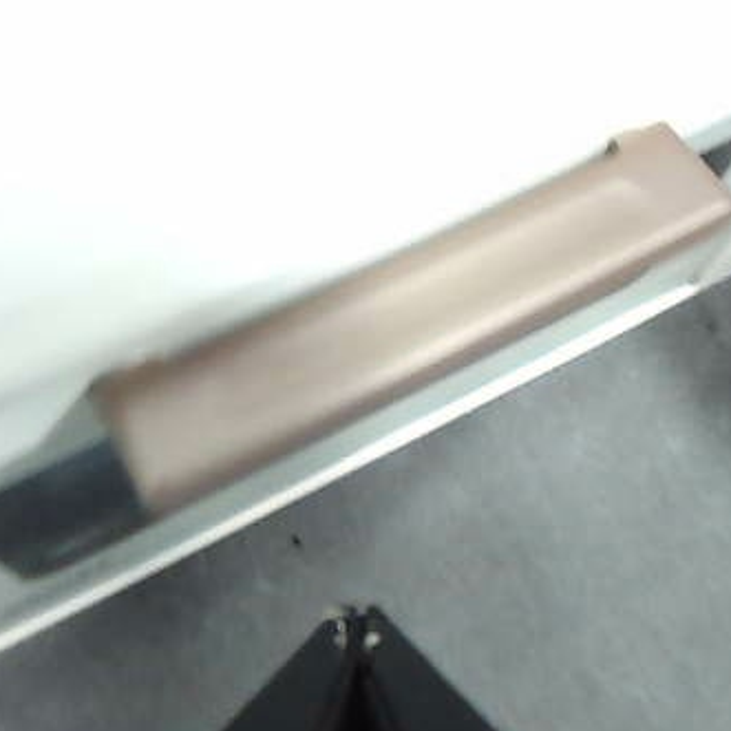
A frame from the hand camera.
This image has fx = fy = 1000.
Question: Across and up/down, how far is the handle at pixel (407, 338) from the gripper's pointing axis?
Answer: right by 0.009 m, then up by 0.021 m

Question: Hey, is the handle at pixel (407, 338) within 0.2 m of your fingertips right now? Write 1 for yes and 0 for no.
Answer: 1

